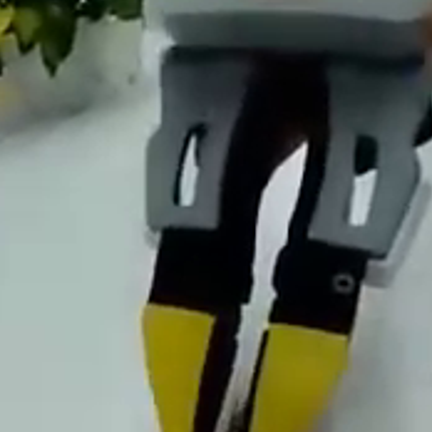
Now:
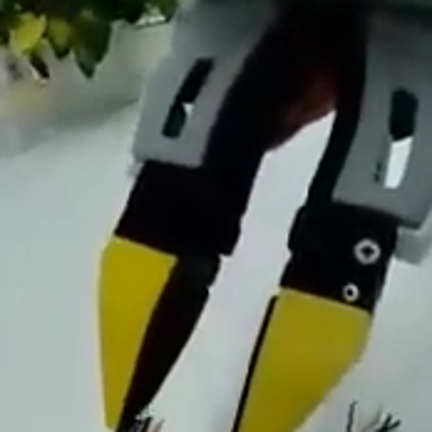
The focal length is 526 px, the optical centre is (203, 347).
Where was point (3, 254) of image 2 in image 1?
out of view
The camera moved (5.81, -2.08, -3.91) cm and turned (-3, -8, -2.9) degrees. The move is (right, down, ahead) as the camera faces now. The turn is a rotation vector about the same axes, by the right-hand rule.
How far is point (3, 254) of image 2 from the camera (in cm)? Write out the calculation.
In image 1: out of view, so can't triangulate
Depth ≈ 38.9 cm
